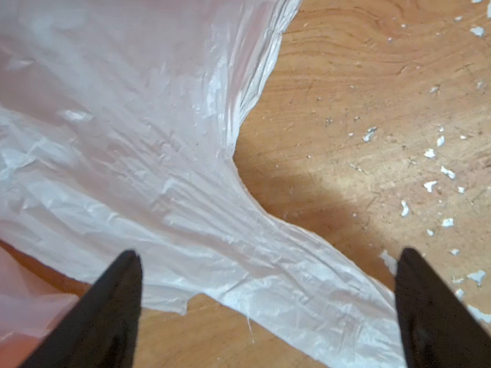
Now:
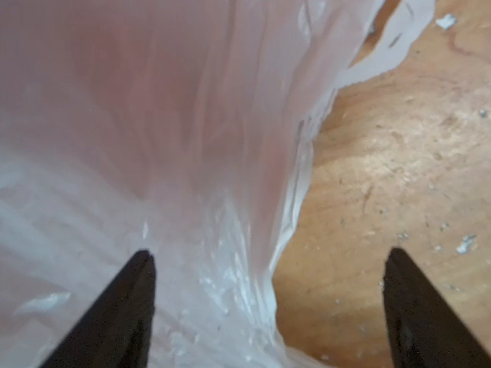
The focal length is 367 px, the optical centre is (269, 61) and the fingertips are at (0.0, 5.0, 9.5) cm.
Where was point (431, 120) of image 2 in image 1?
[358, 38]
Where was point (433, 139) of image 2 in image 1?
[357, 52]
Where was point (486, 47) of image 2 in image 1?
out of view
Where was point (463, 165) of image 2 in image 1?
[374, 75]
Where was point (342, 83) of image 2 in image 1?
out of view
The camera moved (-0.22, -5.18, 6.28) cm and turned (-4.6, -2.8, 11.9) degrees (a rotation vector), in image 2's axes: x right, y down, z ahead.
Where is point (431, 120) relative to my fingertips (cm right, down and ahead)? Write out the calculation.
Match in image 1: (358, 38)
Lens distortion: small
Corrected for the turn = (358, 38) rotated by (4.6, 2.8, -11.9) degrees = (368, -12)
Shift in y = -12 - 120 = -132 px
Pixels from centre = -12 - 61 = -73 px
Depth = (focal length * move down - pixels from centre * move ahead) / shift = (367 * (-5.18) - (-73) * 6.28) / (-132) = (-1901.06 - (-458.44)) / (-132) = -1442.62 / (-132) = 10.9 cm
Right of the camera ≈ 4.8 cm
Down from the camera ≈ 1.6 cm
Offset = (right, down, depth) - fingertips = (4.8, 1.6, 10.9) - (0.0, 5.0, 9.5) = (4.8, -3.4, 1.4) cm
Between the fingers? no
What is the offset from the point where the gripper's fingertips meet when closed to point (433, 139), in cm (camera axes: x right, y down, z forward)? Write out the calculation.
Match in image 1: (357, 52)
Lens distortion: small
Corrected for the turn = (357, 52) rotated by (4.6, 2.8, -11.9) degrees = (370, 2)
Shift in y = 2 - 139 = -137 px
Pixels from centre = 2 - 61 = -59 px
Depth = (focal length * move down - pixels from centre * move ahead) / shift = (367 * (-5.18) - (-59) * 6.28) / (-137) = (-1901.06 - (-370.52)) / (-137) = -1530.54 / (-137) = 11.2 cm
Right of the camera ≈ 5.0 cm
Down from the camera ≈ 2.2 cm
Offset = (right, down, depth) - fingertips = (5.0, 2.2, 11.2) - (0.0, 5.0, 9.5) = (5.0, -2.8, 1.7) cm
Between the fingers? no
